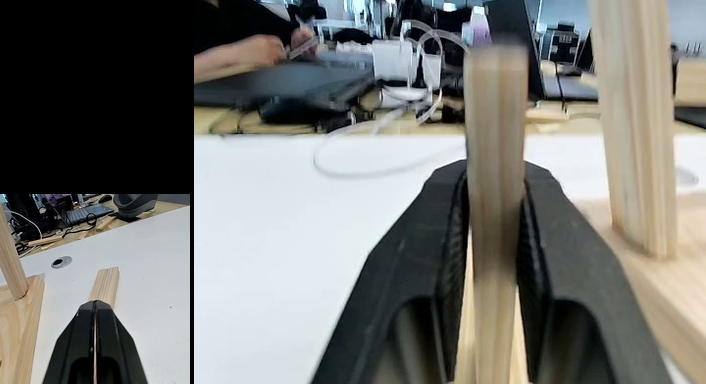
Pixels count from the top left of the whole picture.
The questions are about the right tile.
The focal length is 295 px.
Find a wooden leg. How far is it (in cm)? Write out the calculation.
Location: (497, 112)
Endpoints: (470, 214), (519, 214)
Apparent size = 519 − 470 = 49 px
Real size ≈ 1.2 cm
Depth = focal length × real size ÷ apparent size = 295 × 1.2 ÷ 49 = 7.2 cm
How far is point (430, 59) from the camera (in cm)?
57.5
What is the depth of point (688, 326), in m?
0.135
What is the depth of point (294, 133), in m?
0.368
